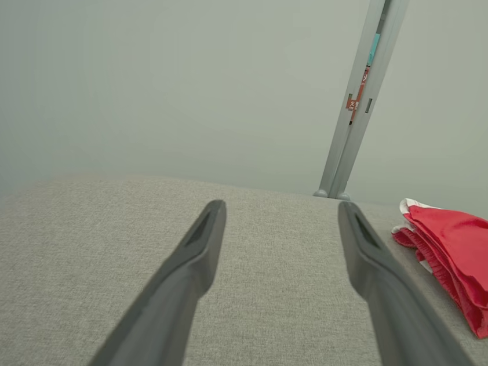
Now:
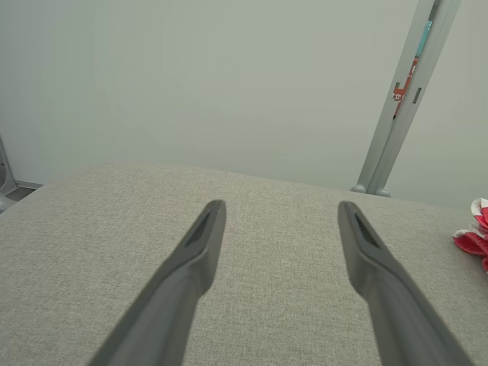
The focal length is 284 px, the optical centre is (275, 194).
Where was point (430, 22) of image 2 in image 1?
[378, 35]
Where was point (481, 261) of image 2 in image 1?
[415, 252]
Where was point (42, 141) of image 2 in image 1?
out of view
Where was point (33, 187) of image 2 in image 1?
out of view
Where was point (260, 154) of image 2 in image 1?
[224, 163]
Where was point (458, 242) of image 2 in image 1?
[396, 237]
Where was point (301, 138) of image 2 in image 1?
[262, 147]
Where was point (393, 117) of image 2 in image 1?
[349, 125]
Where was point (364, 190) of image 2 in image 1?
[326, 195]
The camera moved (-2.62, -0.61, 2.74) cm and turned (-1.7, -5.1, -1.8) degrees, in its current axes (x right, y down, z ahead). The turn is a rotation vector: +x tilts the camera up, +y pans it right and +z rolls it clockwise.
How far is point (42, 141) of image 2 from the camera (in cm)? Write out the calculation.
In image 1: out of view, so can't triangulate
Estimated depth: about 74.2 cm
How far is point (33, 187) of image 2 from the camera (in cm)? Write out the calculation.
In image 1: out of view, so can't triangulate
Estimated depth: about 81.3 cm
